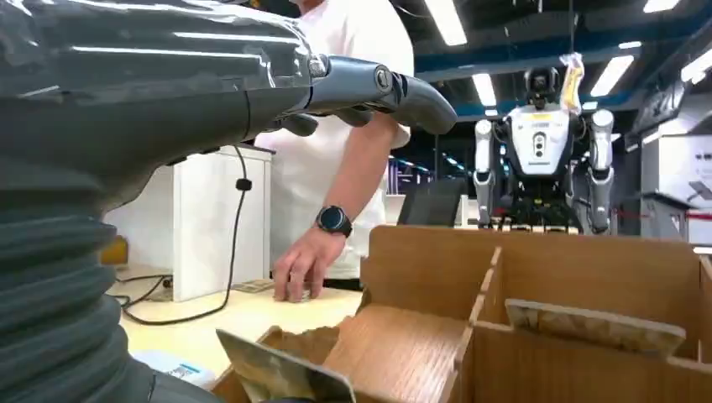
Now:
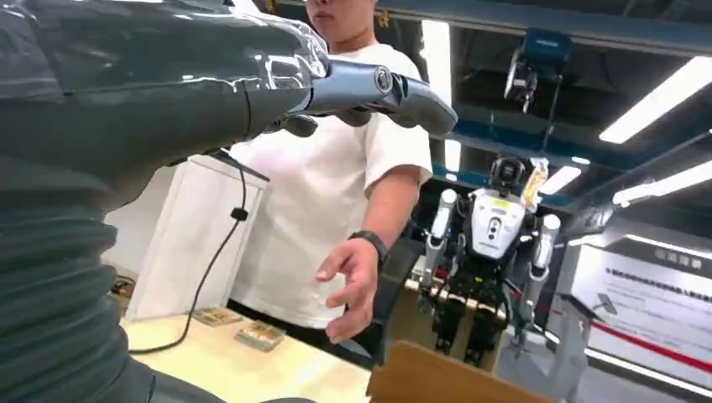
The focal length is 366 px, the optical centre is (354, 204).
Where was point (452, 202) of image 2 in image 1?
[488, 132]
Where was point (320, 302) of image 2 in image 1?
[356, 253]
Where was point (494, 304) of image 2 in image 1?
[562, 221]
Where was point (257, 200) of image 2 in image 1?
[266, 172]
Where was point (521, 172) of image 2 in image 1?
[555, 77]
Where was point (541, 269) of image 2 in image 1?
[604, 171]
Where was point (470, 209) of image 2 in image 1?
[509, 133]
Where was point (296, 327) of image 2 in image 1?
[341, 282]
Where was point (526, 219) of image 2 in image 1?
[573, 124]
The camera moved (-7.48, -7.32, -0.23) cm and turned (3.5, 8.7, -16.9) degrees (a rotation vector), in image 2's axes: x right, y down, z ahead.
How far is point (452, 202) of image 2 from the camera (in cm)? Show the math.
Match in image 1: (488, 132)
Lens distortion: small
Without the rotation = (488, 132) rotated by (-3.5, -8.7, 16.9) degrees = (439, 189)
Disparity in x = 439 - 452 = -13 px
Pixels from centre = 439 - 354 = 85 px
Depth = (focal length * move right - pixels from centre * move ahead) / disparity = (366 * (-7.48) - 85 * (-0.23)) / (-13) = (-2737.68 - (-19.55)) / (-13) = -2718.13 / (-13) = 209.1 cm
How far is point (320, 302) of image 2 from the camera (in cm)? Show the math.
Match in image 1: (356, 253)
Lens distortion: small
Without the rotation = (356, 253) rotated by (-3.5, -8.7, 16.9) degrees = (282, 267)
Disparity in x = 282 - 320 = -38 px
Pixels from centre = 282 - 354 = -72 px
Depth = (focal length * move right - pixels from centre * move ahead) / disparity = (366 * (-7.48) - (-72) * (-0.23)) / (-38) = (-2737.68 - 16.56) / (-38) = -2754.24 / (-38) = 72.5 cm
